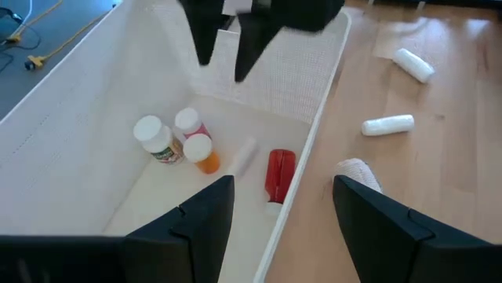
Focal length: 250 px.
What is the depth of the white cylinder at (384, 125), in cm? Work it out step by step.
Actual span ≈ 8.5 cm
Edges: (361, 129), (413, 121)
Apparent span = √((413 - 361)² + (129 - 121)²) = 53 px
Depth = focal length · actual span / apparent span = 250 · 8.5 / 53 = 40.1 cm
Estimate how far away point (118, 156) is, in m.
0.397
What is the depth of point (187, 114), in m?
0.421
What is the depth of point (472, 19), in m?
0.543
